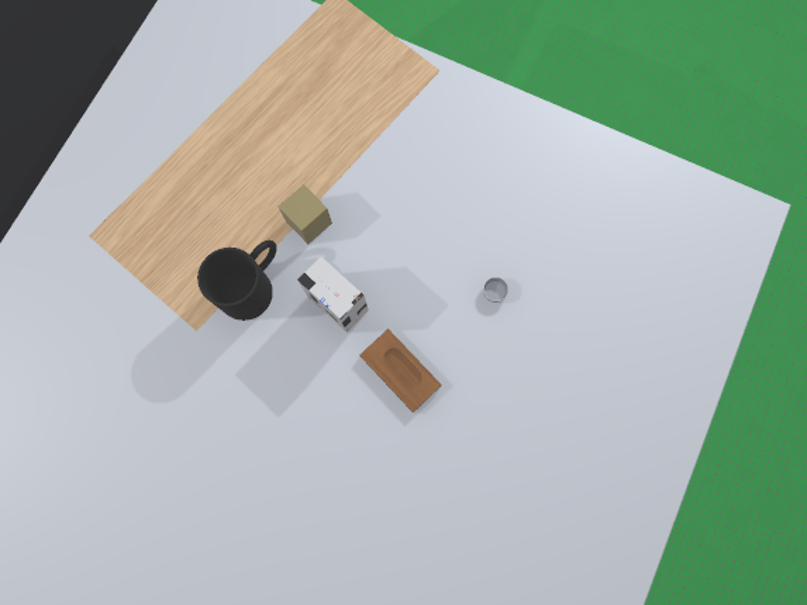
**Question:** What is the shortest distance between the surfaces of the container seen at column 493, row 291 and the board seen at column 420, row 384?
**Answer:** 126mm

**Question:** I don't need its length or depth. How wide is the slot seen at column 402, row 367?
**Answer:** 26mm

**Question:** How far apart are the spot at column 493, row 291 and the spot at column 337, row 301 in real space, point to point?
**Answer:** 228mm

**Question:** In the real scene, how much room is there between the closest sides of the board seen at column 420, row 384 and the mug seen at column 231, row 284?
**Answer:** 144mm

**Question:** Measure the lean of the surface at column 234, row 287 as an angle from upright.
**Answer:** 90°

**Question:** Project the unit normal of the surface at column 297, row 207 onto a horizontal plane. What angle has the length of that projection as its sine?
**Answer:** 0°

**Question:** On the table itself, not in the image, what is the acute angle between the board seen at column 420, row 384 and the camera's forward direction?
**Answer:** 40°

